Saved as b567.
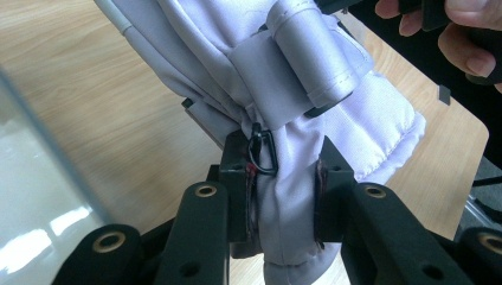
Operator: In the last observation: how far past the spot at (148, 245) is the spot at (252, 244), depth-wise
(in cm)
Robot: 2.8 cm
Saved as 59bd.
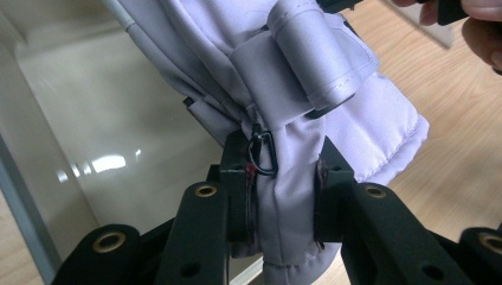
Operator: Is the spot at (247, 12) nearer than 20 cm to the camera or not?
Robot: yes
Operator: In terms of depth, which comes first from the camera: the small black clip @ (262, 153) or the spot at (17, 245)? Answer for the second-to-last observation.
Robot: the small black clip @ (262, 153)
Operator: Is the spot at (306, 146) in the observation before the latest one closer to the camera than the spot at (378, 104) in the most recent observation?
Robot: yes
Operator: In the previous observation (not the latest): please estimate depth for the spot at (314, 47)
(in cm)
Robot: 7.6 cm
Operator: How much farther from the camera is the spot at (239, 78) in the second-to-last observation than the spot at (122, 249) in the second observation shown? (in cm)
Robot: 3.6 cm
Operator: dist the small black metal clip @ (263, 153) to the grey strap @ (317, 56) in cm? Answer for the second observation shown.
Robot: 3.6 cm
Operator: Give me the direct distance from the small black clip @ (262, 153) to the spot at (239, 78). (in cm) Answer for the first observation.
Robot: 2.7 cm
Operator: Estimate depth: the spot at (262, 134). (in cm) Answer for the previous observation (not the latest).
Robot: 8.9 cm
